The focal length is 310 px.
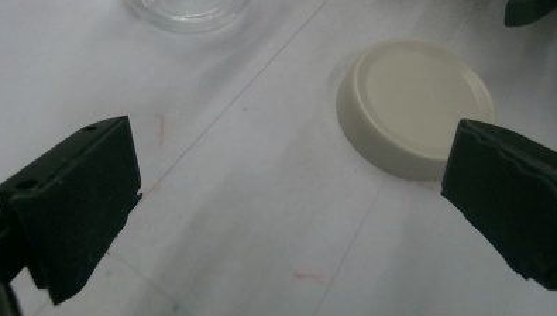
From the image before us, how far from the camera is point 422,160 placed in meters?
0.152

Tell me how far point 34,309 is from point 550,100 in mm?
304

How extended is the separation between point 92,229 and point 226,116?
0.107m

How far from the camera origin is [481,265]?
0.149m

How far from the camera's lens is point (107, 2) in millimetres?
189

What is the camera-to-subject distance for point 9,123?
14.8 cm

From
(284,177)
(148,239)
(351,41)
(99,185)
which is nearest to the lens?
(99,185)

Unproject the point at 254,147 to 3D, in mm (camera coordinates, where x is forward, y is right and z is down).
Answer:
(160, -12, -6)

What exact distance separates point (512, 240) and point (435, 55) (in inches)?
5.62

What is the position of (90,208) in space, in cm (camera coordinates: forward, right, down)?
(6.7, -4.1, 1.1)

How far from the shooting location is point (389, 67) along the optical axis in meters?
0.173

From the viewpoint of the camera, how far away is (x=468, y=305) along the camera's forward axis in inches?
5.52

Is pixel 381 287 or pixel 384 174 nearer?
pixel 381 287

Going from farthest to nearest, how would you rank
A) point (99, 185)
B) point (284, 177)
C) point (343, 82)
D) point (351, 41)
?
1. point (351, 41)
2. point (343, 82)
3. point (284, 177)
4. point (99, 185)

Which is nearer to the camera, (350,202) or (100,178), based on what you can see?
(100,178)

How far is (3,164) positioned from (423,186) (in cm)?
20.7

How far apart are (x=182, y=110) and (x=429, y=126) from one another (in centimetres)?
13.0

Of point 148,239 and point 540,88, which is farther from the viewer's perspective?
point 540,88

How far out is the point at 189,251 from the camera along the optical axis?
13.4cm

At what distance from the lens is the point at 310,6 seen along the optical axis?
0.211 meters

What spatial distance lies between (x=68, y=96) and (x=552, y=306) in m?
0.260

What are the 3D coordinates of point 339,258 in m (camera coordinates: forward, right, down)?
(0.141, 0.028, 0.046)

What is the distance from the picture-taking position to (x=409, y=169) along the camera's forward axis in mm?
159
